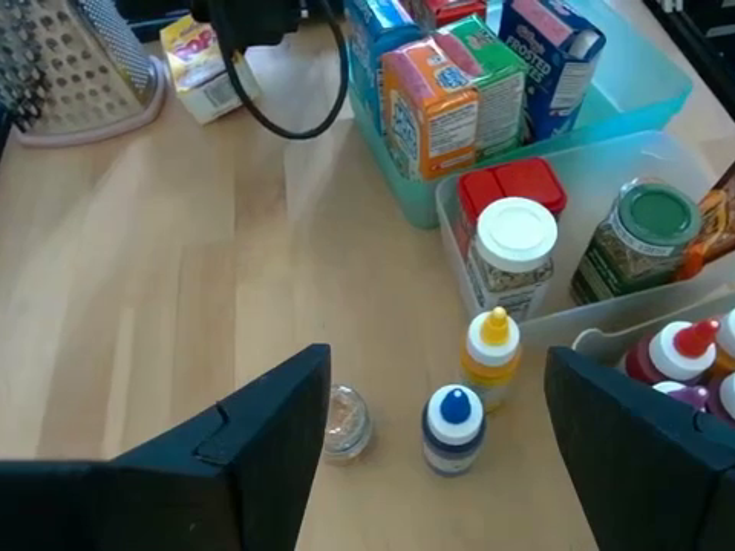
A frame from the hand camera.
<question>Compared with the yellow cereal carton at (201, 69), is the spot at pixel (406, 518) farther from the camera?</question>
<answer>no</answer>
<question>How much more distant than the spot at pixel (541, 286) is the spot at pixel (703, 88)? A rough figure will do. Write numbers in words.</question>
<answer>seventeen centimetres</answer>
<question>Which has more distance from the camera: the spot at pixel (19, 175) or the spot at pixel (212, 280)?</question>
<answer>the spot at pixel (19, 175)</answer>
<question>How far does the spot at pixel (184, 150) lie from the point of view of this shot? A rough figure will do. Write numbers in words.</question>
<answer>fifty centimetres</answer>
